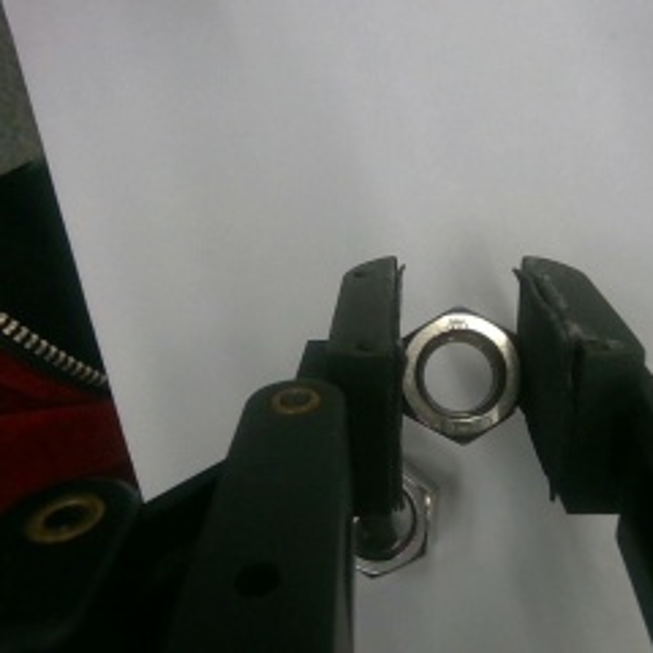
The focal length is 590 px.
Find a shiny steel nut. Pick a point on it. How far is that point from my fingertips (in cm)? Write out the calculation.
Where the fingertips would meet: at (464, 360), depth ≈ 11.2 cm
Shiny steel nut: at (455, 327), depth ≈ 9.3 cm
Ahead = object depth - fingertip depth = 9.3 - 11.2 = -1.9 cm
Right of the fingertips ≈ -0.3 cm
Down from the fingertips ≈ -0.6 cm
Total distance = sqrt(ahead^2 + right^2 + down^2) = sqrt((-1.9)^2 + (-0.3)^2 + (-0.6)^2) = 2.0 cm
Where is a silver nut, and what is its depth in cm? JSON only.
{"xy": [393, 537], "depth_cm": 11.0}
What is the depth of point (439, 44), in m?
0.137
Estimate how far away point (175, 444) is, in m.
0.133
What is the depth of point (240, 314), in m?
0.135
